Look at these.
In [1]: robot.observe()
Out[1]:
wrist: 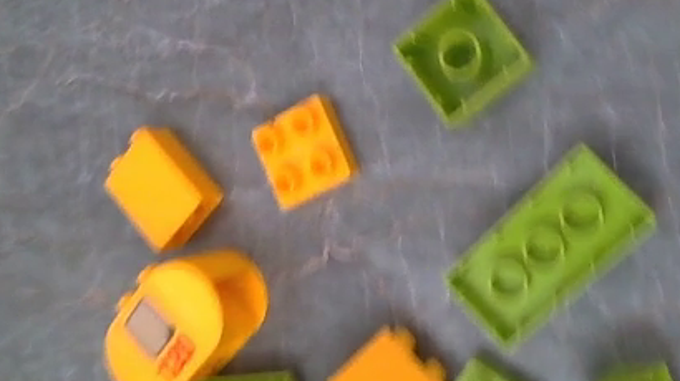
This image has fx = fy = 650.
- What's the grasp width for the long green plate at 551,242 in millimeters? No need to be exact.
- About 33 mm.
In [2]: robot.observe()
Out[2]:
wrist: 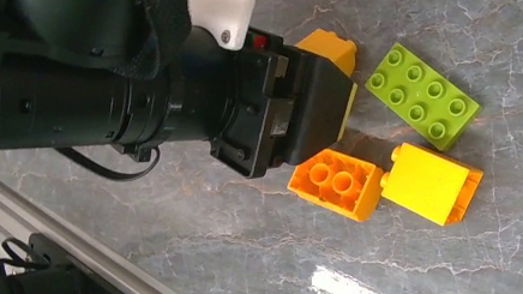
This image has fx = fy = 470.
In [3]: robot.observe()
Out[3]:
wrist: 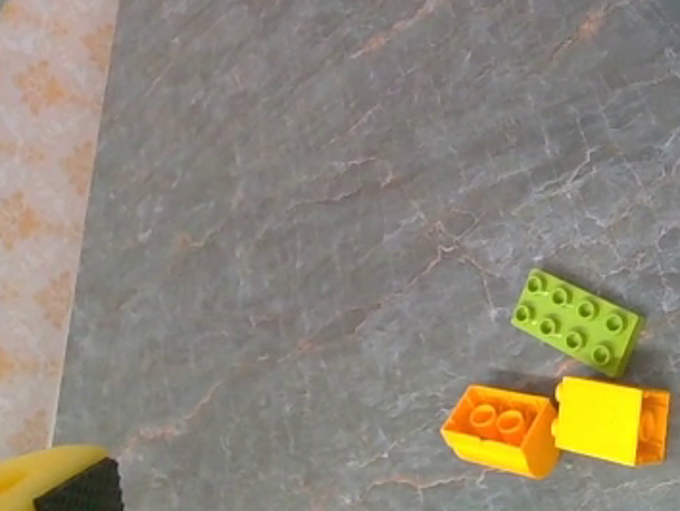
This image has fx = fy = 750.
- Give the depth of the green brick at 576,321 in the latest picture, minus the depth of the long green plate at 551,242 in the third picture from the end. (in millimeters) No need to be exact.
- 158 mm.
